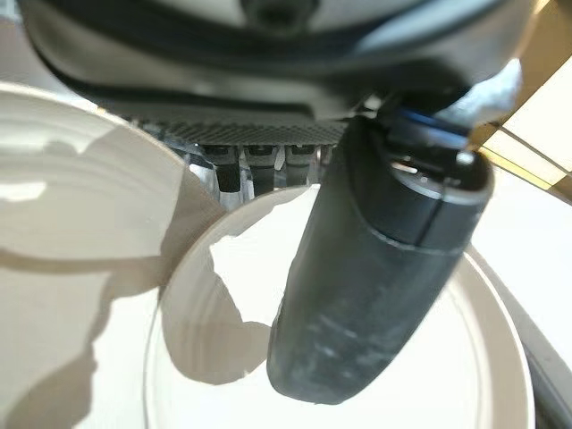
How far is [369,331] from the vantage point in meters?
0.065

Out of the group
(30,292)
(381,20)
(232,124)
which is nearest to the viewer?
(381,20)

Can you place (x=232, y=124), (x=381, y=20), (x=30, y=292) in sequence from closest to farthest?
1. (x=381, y=20)
2. (x=232, y=124)
3. (x=30, y=292)

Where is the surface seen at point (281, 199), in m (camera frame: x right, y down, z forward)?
(-0.009, -0.015, 0.150)

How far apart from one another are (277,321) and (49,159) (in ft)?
0.453

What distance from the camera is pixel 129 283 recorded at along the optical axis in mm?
141

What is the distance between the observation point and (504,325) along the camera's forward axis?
153 mm

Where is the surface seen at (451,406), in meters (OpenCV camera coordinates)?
(0.081, 0.094, 0.142)

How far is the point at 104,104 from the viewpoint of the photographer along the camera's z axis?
0.175ft

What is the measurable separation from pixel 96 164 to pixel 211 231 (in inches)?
2.76

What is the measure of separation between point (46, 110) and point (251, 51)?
13.7cm

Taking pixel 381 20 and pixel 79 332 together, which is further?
pixel 79 332

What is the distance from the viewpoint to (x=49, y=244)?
131 millimetres

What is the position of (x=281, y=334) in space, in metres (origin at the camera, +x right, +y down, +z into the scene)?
(-0.005, 0.034, 0.085)

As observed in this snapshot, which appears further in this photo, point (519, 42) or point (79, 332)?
point (79, 332)

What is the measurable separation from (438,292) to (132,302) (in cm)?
13.5

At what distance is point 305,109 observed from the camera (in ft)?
0.197

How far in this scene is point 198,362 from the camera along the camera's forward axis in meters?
0.136

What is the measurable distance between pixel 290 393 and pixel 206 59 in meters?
0.098

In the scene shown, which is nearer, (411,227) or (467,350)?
(411,227)

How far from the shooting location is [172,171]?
158mm

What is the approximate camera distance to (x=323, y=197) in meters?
0.062
